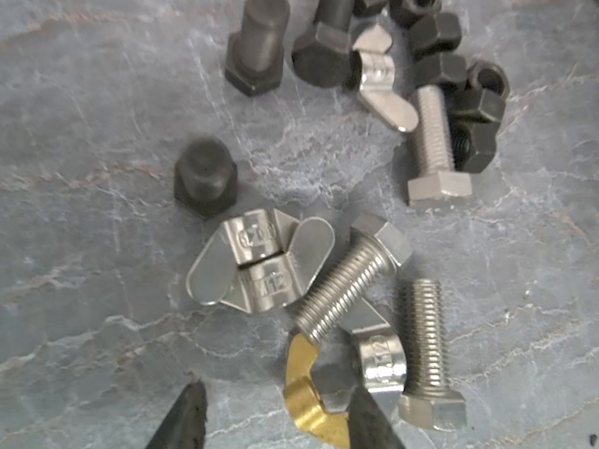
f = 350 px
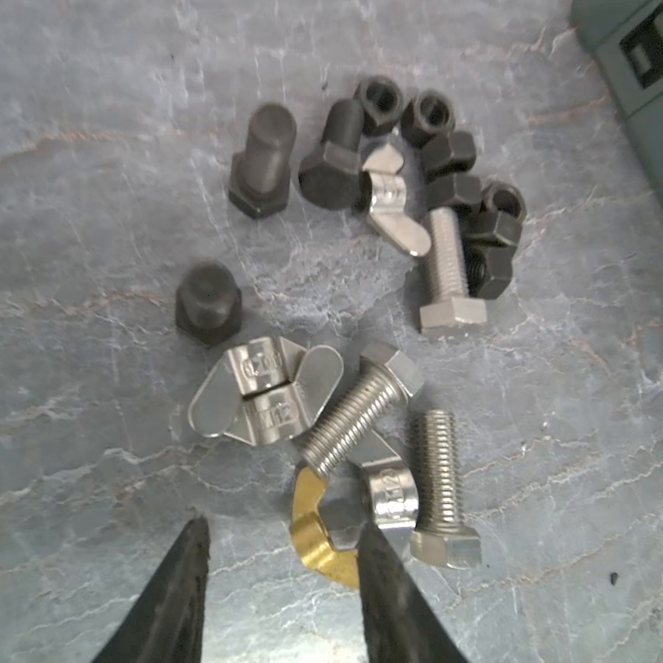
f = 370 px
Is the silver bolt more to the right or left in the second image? Right.
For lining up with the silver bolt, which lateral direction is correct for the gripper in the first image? Right.
